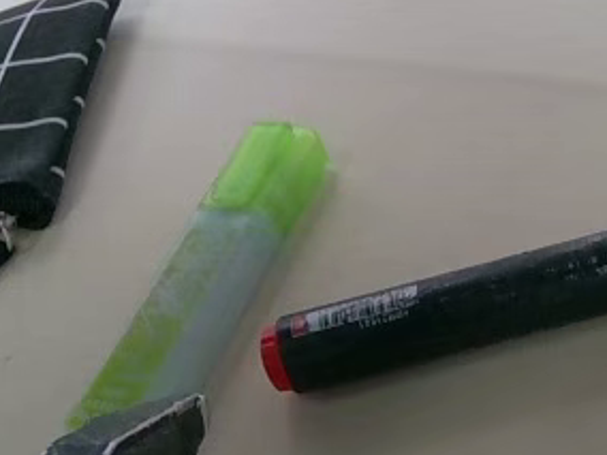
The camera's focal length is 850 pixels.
[request] Estimate how far from the lens point 343,451 is.
[reply] 18.0 centimetres
[request] Estimate depth: point 398,263.
[reply] 20.7 centimetres
[request] Is it point 375,163 or point 157,438 that's closer to the camera?
[reply] point 157,438
[request] Next, the distance between point 398,263 and point 343,451.
[reply] 5.0 centimetres
[request] What's the z-distance of point 95,67 from the camera?
[reply] 32.1 centimetres
[request] How far does point 449,212 lie from the point of view of this shot?
[reply] 21.2 centimetres
